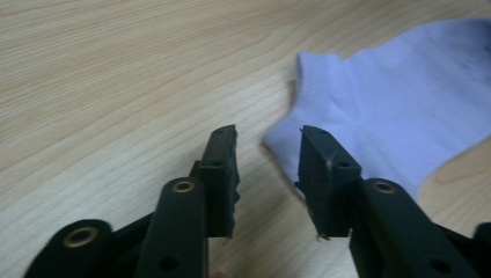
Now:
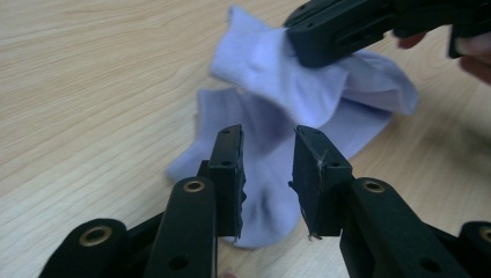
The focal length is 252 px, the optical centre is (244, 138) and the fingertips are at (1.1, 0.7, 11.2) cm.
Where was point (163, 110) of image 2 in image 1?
[257, 73]
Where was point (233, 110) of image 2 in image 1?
[336, 78]
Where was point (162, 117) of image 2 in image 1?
[256, 81]
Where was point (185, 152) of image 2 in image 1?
[283, 119]
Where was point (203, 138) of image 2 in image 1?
[304, 105]
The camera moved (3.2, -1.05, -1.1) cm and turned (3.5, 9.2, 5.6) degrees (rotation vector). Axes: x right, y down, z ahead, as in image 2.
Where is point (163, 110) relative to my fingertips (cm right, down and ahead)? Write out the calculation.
In image 1: (257, 73)
Lens distortion: small
With the camera's turn undone = (257, 73) rotated by (-3.5, -9.2, -5.6) degrees = (211, 90)
Shift in x = 211 - 163 = 48 px
Pixels from centre = 211 - 244 = -33 px
Depth = (focal length * move right - pixels from centre * move ahead) / shift = (252 * 3.2 - (-33) * (-1.1)) / 48 = (806.4 - 36.3) / 48 = 770.1 / 48 = 16.0 cm
Right of the camera = (x - centre x) * depth / focal length = (163 - 244) * 16.0 / 252 = -5.1 cm
Down from the camera = (y - centre y) * depth / focal length = (110 - 138) * 16.0 / 252 = -1.8 cm
Offset = (right, down, depth) - fingertips = (-5.1, -1.8, 16.0) - (1.1, 0.7, 11.2) = (-6.2, -2.5, 4.8) cm
Is that point where the fingertips would close? no
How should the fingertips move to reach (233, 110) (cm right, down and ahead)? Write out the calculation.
In image 1: (336, 78)
Lens distortion: small
With the camera's turn undone = (336, 78) rotated by (-3.5, -9.2, -5.6) degrees = (286, 90)
Shift in x = 286 - 233 = 53 px
Pixels from centre = 286 - 244 = 42 px
Depth = (focal length * move right - pixels from centre * move ahead) / shift = (252 * 3.2 - 42 * (-1.1)) / 53 = (806.4 - (-46.2)) / 53 = 852.6 / 53 = 16.1 cm
Right of the camera = (x - centre x) * depth / focal length = (233 - 244) * 16.1 / 252 = -0.7 cm
Down from the camera = (y - centre y) * depth / focal length = (110 - 138) * 16.1 / 252 = -1.8 cm
Offset = (right, down, depth) - fingertips = (-0.7, -1.8, 16.1) - (1.1, 0.7, 11.2) = (-1.8, -2.5, 4.9) cm
Is that point where the fingertips would close? no
